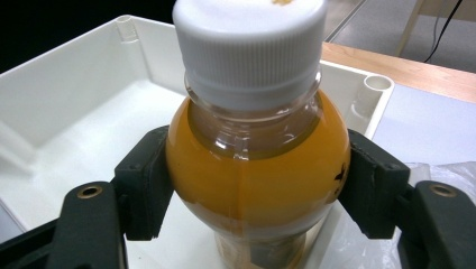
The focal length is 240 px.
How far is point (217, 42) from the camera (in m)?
0.052
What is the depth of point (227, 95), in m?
0.061
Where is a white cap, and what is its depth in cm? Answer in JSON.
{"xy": [250, 40], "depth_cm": 5.0}
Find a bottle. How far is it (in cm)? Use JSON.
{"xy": [258, 147], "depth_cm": 6.8}
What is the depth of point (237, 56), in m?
0.053
